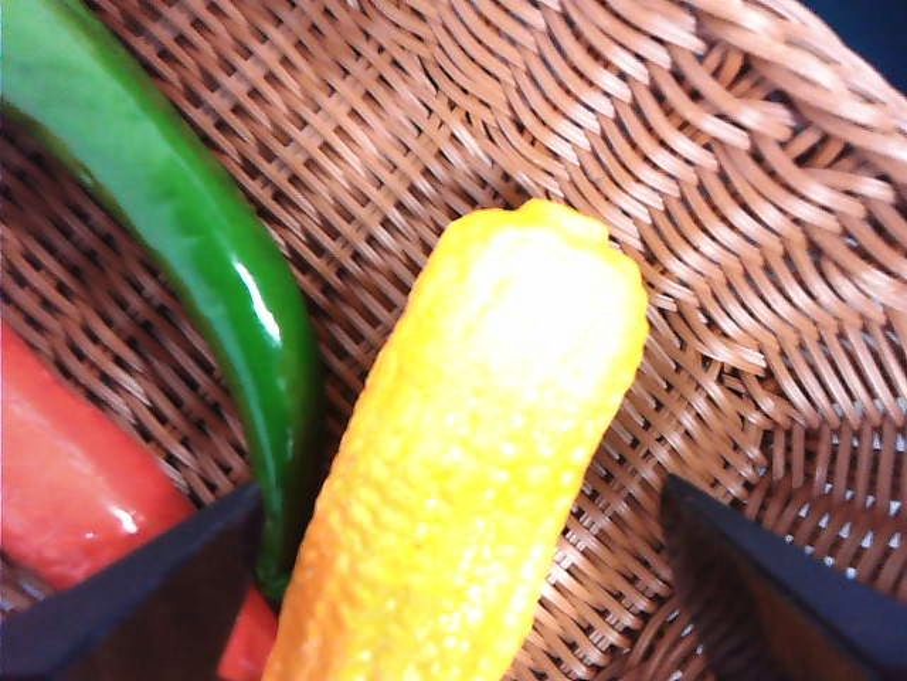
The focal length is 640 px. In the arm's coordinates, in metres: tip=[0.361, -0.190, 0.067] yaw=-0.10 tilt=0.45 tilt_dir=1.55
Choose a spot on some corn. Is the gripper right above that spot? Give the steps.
Corn: pixel (468, 468)
Going straight down, the gripper lands at: (469, 496)
Gap right in the image: about 0.000 m
Gap up in the image: about 0.007 m
Image right, in the arm's axes = (cos(yaw), sin(yaw)) = (cos(-0.10), sin(-0.10)) = (0.995, -0.100)
Image up, in the arm's axes = (-sin(yaw), cos(yaw)) = (0.100, 0.995)
Move = gap right * image right + gap up * image up = 0.000 * (0.995, -0.100) + 0.007 * (0.100, 0.995) = (0.001, 0.007) m
Target = tip + move = (0.361, -0.190) + (0.001, 0.007) = (0.362, -0.183) m
Length of the move = sqrt(0.001^2 + 0.007^2) = 0.007 m
Lined up (within 0.02 m)? 0.007 < 0.02, so yes
